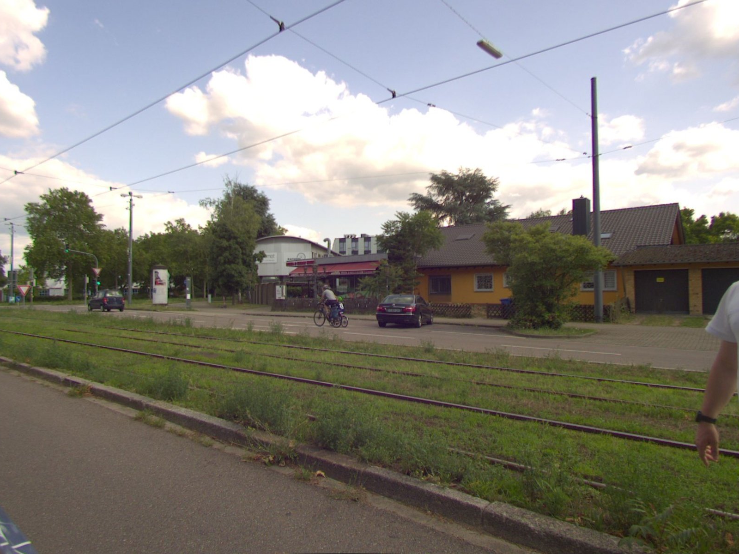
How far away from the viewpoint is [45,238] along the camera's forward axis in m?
67.5

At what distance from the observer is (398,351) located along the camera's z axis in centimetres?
1072

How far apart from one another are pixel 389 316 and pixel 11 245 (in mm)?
69614

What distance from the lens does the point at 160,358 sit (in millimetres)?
10054

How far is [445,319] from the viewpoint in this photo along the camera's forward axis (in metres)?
26.2

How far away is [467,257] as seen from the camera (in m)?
34.9

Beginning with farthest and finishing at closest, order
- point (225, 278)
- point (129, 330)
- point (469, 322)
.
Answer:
point (225, 278) > point (469, 322) > point (129, 330)

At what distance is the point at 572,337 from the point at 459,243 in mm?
23567

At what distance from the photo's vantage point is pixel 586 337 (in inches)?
637

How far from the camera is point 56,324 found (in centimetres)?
2131

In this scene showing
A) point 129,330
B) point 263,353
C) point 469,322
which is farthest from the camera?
point 469,322

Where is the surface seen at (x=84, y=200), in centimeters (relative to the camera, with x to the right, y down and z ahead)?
(-4726, -1239, 7438)

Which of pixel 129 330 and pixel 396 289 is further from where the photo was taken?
pixel 396 289

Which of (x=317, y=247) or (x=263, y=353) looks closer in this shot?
(x=263, y=353)

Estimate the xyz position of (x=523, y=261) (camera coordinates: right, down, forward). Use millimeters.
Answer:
(5786, -549, 17649)

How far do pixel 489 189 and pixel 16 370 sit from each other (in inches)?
2308

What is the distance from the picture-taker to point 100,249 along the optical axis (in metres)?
74.5

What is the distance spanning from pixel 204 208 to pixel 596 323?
40.2 m

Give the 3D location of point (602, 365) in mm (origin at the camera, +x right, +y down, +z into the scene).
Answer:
(4267, 1583, 8641)

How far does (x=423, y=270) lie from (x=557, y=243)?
17.4 m

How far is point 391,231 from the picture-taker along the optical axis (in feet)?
112

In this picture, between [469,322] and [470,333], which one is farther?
[469,322]

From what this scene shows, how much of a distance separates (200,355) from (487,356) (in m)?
6.47
